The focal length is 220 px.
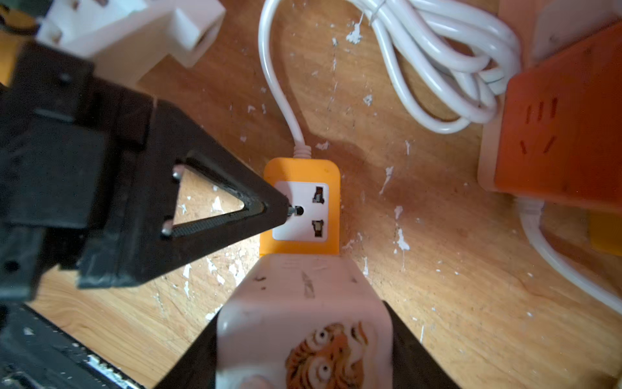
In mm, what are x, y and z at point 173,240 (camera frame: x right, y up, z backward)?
(-53, -19, -88)

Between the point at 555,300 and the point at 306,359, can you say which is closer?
the point at 306,359

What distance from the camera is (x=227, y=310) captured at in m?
0.07

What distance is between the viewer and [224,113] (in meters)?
0.18

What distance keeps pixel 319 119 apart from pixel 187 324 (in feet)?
0.67

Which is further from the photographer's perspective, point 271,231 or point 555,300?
point 555,300

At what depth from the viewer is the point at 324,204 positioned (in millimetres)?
129

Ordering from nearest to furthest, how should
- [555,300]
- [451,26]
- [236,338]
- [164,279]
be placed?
[236,338], [451,26], [555,300], [164,279]

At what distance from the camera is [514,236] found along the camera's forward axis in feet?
0.50

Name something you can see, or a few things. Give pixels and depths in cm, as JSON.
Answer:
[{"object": "orange socket block", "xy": [556, 135], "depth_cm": 9.0}, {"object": "tiger sticker", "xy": [335, 360], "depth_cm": 6.5}]

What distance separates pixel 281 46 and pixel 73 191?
0.499ft

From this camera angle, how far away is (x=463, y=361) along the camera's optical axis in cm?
16.6

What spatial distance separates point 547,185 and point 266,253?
0.443 ft

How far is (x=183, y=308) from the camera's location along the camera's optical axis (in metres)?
0.20

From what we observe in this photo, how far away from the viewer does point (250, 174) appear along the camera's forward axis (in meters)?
0.12

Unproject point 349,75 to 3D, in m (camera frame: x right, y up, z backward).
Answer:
(0.033, 0.078, -0.160)

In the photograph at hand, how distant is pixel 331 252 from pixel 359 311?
6.0 centimetres

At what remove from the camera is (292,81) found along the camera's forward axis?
0.546ft
